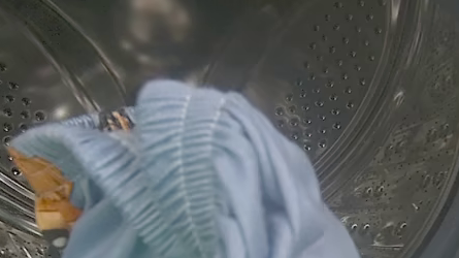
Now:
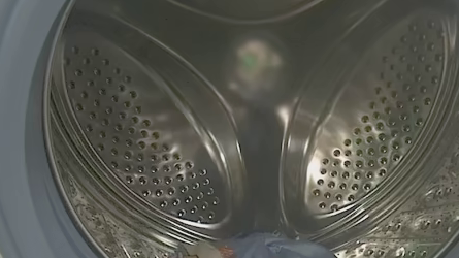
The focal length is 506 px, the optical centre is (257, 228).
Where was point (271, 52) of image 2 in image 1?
[176, 6]
